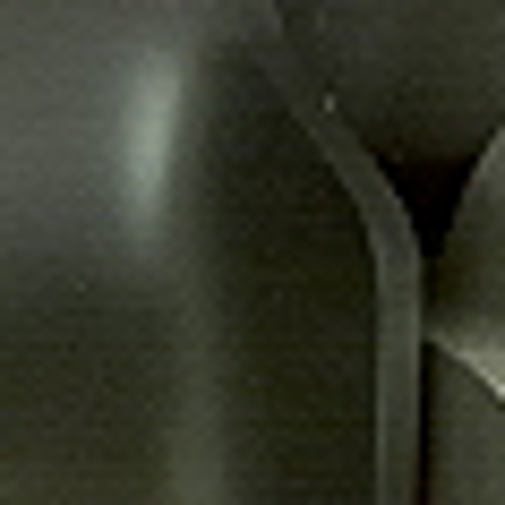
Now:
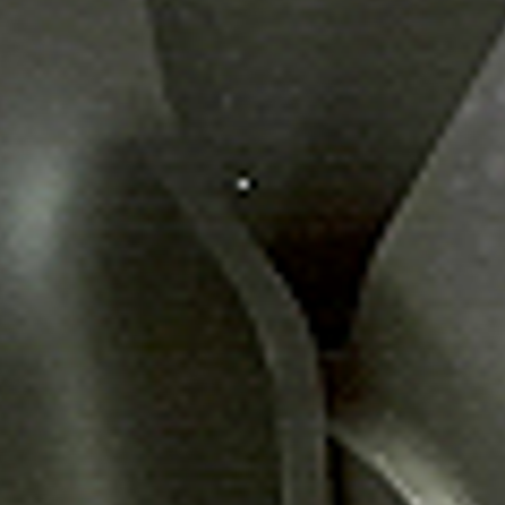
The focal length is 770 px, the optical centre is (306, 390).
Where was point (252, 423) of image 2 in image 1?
[353, 318]
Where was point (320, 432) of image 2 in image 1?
[415, 332]
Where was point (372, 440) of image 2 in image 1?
[467, 341]
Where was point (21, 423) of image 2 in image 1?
[124, 313]
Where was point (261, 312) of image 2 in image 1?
[369, 211]
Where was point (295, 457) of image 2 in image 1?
[392, 352]
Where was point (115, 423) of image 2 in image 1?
[211, 318]
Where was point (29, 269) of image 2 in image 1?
[139, 164]
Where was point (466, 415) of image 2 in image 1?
out of view
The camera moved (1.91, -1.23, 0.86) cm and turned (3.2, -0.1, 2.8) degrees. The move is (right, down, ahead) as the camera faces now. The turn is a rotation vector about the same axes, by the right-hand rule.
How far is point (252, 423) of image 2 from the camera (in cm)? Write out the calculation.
In image 1: (353, 318)
Lens distortion: small
Corrected for the turn = (353, 318) rotated by (-3.2, 0.1, -2.8) degrees = (352, 359)
Disparity in x = 352 - 252 = 100 px
Pixels from centre = 352 - 306 = 46 px
Depth = (focal length · move right - pixels from centre · move ahead) / disparity = (770 · 1.91 - 46 · 0.86) / 100 = (1470.7 - 39.56) / 100 = 1431.14 / 100 = 14.3 cm
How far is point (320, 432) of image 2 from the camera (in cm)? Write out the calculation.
In image 1: (415, 332)
Lens distortion: small
Corrected for the turn = (415, 332) rotated by (-3.2, 0.1, -2.8) degrees = (414, 370)
Disparity in x = 414 - 320 = 94 px
Pixels from centre = 414 - 306 = 108 px
Depth = (focal length · move right - pixels from centre · move ahead) / disparity = (770 · 1.91 - 108 · 0.86) / 94 = (1470.7 - 92.88) / 94 = 1377.82 / 94 = 14.7 cm
